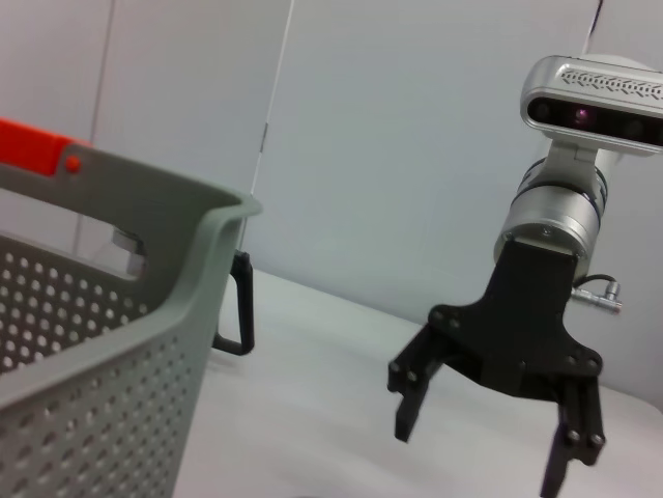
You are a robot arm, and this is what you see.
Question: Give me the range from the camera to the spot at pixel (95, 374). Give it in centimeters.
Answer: Maybe 19.8 centimeters.

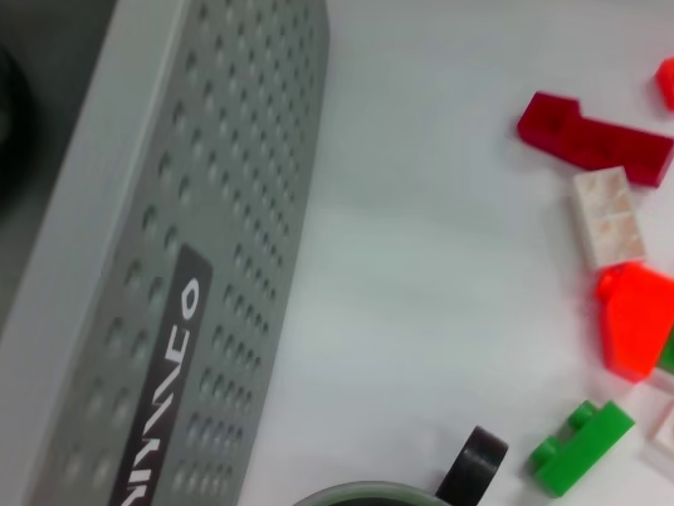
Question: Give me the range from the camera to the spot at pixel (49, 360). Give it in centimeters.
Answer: Maybe 9.6 centimeters.

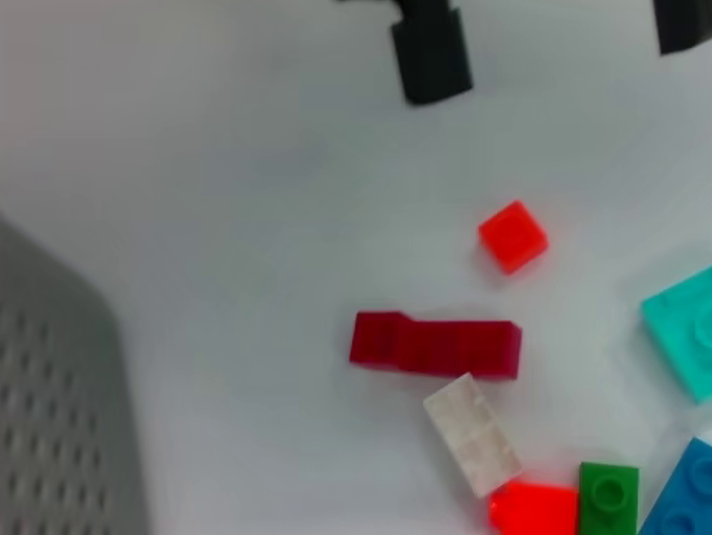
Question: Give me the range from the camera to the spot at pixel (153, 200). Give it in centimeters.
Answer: Maybe 31.7 centimeters.

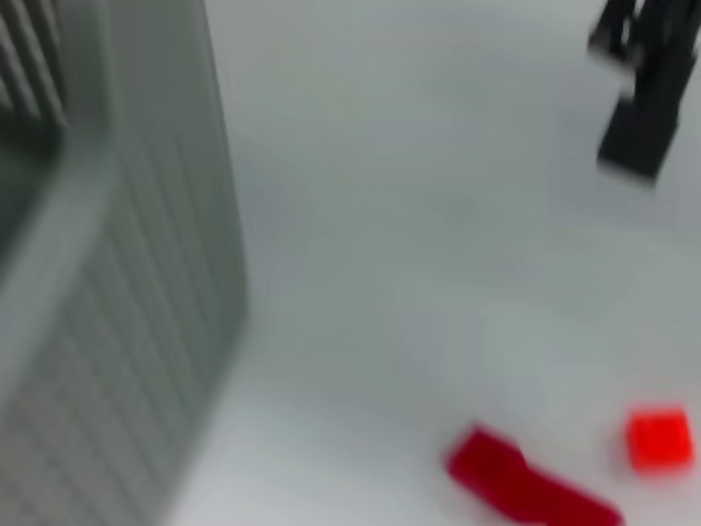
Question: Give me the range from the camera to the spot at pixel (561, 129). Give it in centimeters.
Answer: Maybe 39.6 centimeters.

